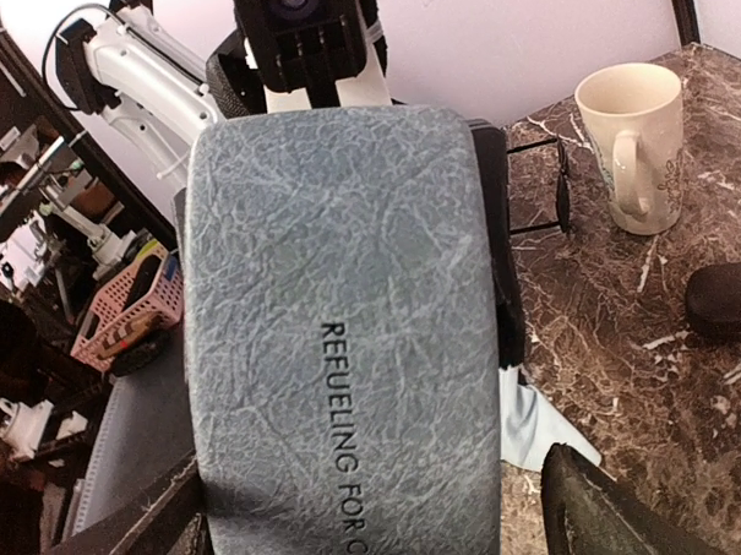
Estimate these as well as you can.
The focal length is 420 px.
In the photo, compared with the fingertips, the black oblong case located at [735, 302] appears higher.
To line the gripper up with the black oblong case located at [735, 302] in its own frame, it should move 25.4 centimeters to the right and 3.6 centimeters down.
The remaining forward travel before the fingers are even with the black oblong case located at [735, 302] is 13.1 centimeters.
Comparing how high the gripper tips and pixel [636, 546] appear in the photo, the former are higher.
